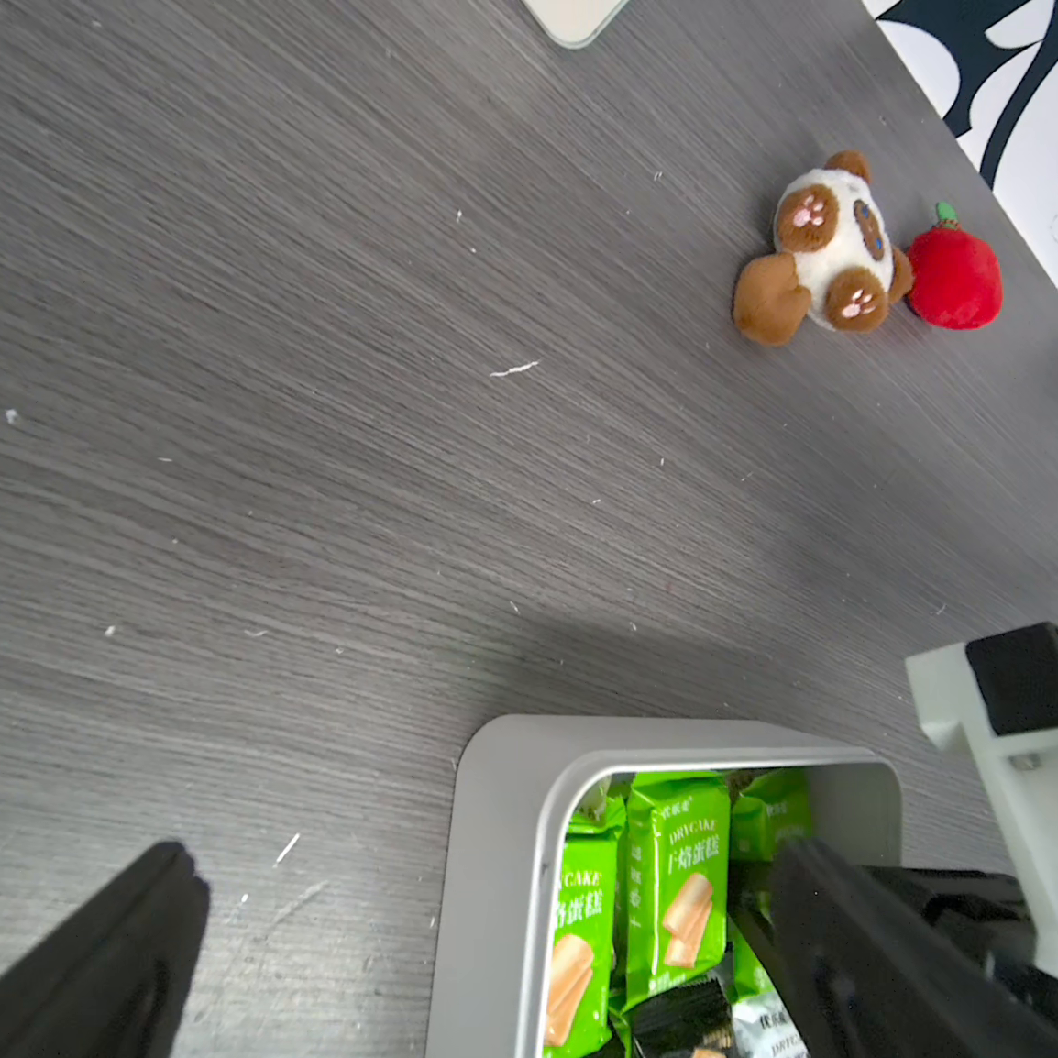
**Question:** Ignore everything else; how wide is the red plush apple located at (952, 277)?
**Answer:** 6.9 cm

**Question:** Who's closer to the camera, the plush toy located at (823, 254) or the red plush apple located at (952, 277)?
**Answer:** the plush toy

